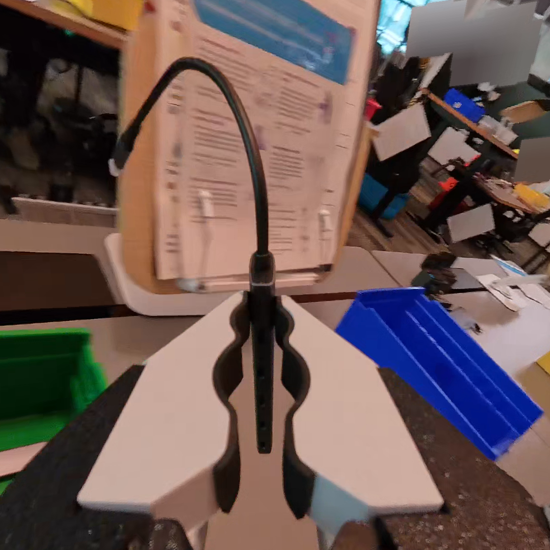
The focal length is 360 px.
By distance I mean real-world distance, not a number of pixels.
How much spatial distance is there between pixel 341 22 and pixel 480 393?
566 millimetres

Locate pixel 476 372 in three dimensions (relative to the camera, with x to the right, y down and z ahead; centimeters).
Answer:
(34.5, 17.1, 61.3)

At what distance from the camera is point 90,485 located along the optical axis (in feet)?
0.197

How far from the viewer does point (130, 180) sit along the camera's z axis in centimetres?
33.1

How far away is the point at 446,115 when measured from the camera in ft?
10.759

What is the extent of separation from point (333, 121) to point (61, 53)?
1352 mm

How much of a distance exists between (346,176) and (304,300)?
0.753 feet

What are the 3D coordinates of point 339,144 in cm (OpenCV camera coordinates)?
(8.2, -15.9, 50.3)

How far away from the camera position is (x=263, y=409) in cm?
14.9

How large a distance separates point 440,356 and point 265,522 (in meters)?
0.463

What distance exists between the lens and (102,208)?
5.821 ft

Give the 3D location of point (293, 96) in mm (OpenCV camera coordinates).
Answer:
(19, -185, 431)

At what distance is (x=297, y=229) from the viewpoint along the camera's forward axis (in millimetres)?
485

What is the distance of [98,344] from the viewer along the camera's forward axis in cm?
39.3

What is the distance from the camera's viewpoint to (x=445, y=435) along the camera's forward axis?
74mm

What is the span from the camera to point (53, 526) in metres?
0.053
